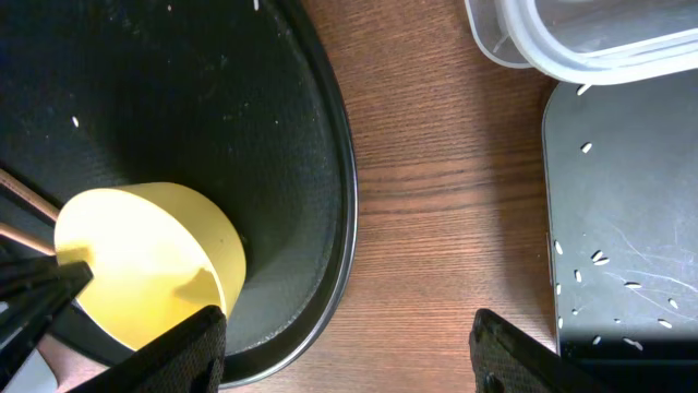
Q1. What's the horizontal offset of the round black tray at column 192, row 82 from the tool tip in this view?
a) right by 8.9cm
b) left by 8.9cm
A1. b) left by 8.9cm

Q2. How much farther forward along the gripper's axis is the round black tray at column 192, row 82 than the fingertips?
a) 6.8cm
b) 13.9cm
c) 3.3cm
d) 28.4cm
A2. b) 13.9cm

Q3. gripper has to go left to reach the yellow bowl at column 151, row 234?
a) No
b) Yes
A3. b) Yes

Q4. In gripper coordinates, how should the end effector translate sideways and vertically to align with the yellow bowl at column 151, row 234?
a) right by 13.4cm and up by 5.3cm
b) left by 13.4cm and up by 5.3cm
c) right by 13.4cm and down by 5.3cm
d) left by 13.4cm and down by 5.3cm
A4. d) left by 13.4cm and down by 5.3cm

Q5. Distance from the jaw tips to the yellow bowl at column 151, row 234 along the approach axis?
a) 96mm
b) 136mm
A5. b) 136mm

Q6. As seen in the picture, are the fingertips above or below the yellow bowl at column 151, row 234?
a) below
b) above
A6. a) below

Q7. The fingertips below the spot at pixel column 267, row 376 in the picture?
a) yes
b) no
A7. b) no

